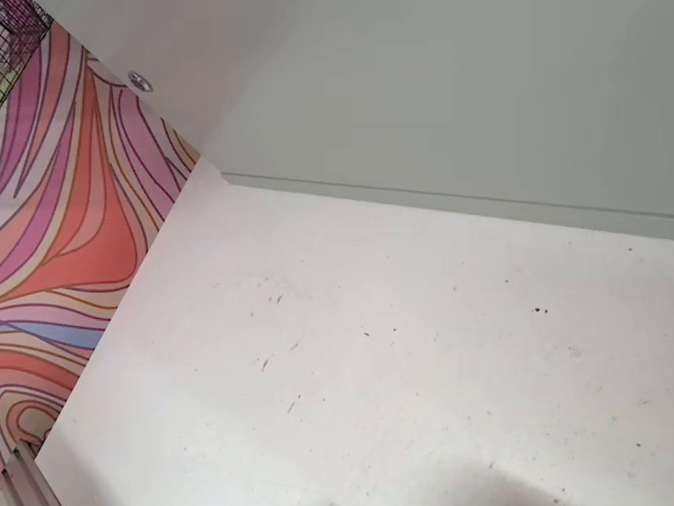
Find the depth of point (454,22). 0.278 m
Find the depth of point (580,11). 0.245 m
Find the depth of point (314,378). 0.442 m
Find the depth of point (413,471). 0.356 m
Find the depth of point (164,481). 0.478 m
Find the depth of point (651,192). 0.324 m
